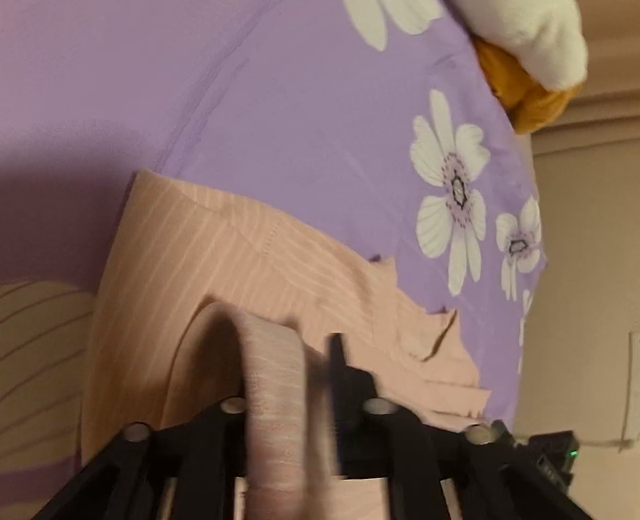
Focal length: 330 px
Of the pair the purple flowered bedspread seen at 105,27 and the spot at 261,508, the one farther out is the purple flowered bedspread seen at 105,27.
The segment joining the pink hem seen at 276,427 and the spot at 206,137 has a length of 112 mm.
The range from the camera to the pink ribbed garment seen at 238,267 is 120 mm.
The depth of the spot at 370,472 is 67 mm.
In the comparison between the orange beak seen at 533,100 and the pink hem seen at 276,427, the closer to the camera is the pink hem.
